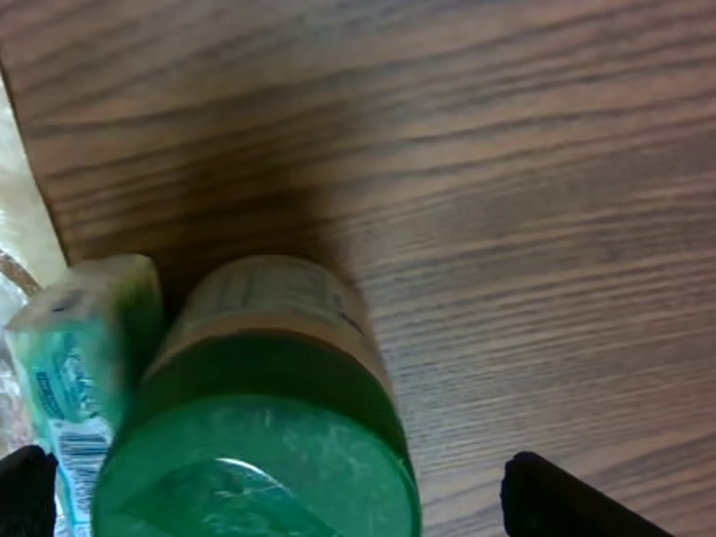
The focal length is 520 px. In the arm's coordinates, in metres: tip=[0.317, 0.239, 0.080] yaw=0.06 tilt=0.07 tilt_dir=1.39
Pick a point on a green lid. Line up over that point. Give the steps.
Green lid: pixel (255, 488)
Where the gripper would land: (289, 477)
Error right in the image ≈ -0.006 m
Error up in the image ≈ -0.001 m
Image right, in the arm's axes = (cos(yaw), sin(yaw)) = (cos(0.06), sin(0.06)) = (0.998, 0.060)
Image up, in the arm's axes = (-sin(yaw), cos(yaw)) = (-0.060, 0.998)
Move = error right · image right + error up · image up = -0.006 · (0.998, 0.060) + (-0.001) · (-0.060, 0.998) = (-0.006, -0.001) m
Goal = tip + move = (0.317, 0.239) + (-0.006, -0.001) = (0.311, 0.238) m
Distance to move = √((-0.006)² + (-0.001)²) = 0.006 m
Lined up to begin with (within 0.02 m)? 0.006 < 0.02, so yes
